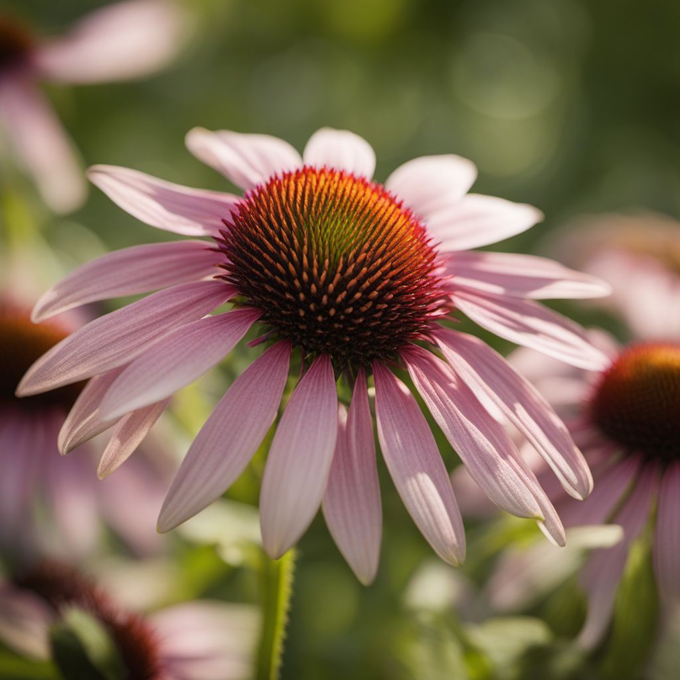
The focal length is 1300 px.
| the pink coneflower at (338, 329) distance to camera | 19.1 centimetres |
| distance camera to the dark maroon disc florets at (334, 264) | 19.4 centimetres |
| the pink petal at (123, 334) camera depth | 18.2 centimetres |
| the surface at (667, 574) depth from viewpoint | 19.4 centimetres |
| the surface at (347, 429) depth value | 18.4 centimetres |
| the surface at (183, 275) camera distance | 20.1 centimetres |
